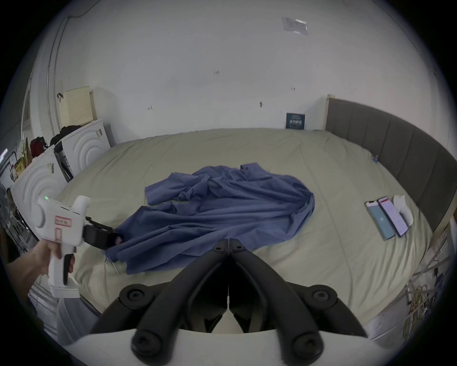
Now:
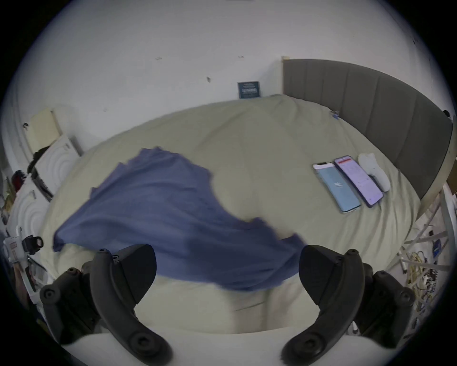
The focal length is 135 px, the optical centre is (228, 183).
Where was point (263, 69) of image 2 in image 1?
[309, 104]
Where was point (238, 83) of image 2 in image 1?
[287, 114]
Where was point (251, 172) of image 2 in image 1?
[326, 203]
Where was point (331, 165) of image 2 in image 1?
[376, 203]
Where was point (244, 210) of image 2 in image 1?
[328, 235]
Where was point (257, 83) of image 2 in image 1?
[303, 116]
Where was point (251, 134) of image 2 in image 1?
[316, 168]
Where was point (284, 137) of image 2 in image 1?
[341, 175]
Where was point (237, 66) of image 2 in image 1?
[288, 96]
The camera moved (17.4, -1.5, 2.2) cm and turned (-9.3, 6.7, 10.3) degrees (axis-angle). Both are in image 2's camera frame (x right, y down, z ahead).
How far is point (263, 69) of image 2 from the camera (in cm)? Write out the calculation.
In image 1: (309, 104)
Lens distortion: too large to triangulate
Depth by eye ~ 80.9 cm
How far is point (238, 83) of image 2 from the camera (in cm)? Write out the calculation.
In image 1: (287, 114)
Lens distortion: too large to triangulate
Depth by eye ~ 88.4 cm
